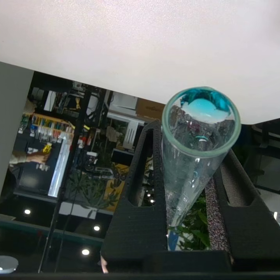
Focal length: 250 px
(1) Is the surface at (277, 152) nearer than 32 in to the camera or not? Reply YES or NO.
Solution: NO.
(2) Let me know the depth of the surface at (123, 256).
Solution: 69 mm.
